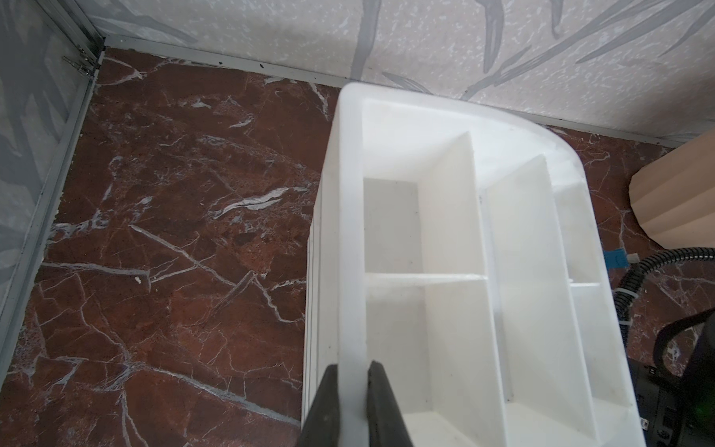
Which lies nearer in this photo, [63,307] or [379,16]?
[63,307]

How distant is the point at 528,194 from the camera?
0.513 ft

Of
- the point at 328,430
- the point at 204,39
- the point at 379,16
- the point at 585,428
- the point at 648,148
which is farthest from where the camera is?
the point at 648,148

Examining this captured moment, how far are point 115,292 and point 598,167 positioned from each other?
2.536ft

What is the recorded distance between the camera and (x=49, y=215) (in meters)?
0.307

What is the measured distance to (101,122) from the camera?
1.102ft

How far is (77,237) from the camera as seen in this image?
11.79 inches

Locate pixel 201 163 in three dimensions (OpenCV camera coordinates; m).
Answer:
(-0.206, -0.074, 0.350)

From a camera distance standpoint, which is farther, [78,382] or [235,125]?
[235,125]

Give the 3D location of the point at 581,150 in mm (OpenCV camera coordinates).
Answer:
(420, -128, 503)

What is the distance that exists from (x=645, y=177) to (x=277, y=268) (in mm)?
645

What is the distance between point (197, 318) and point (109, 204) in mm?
168

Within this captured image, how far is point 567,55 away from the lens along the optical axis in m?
0.412

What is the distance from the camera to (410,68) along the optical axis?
1.437ft

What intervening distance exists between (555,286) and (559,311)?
1.2cm

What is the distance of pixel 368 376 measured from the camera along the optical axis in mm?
89

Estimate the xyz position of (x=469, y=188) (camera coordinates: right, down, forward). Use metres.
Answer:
(0.056, -0.016, 0.134)

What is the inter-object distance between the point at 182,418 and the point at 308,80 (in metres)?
0.440

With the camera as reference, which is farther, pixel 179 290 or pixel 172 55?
pixel 172 55

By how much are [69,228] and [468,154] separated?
1.384ft

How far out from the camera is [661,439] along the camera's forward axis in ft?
0.601

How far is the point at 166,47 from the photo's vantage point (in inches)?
15.16

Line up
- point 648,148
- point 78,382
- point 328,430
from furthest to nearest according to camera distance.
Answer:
point 648,148
point 78,382
point 328,430
